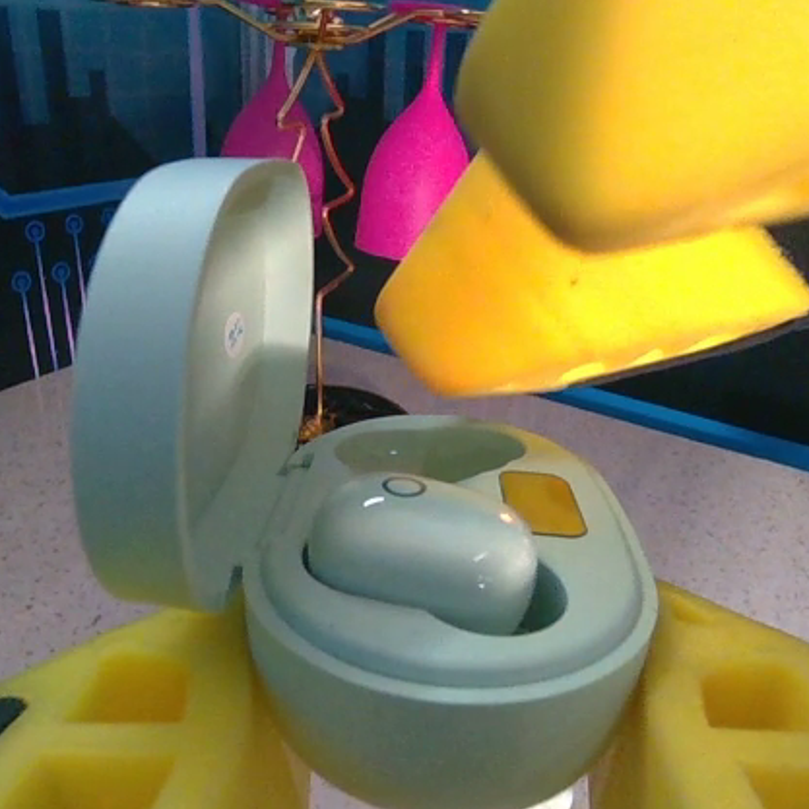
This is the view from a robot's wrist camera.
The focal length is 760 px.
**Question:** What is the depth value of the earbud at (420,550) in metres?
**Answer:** 0.064 m

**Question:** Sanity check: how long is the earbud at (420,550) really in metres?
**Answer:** 0.021 m

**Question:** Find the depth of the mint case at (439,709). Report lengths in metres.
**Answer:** 0.056 m

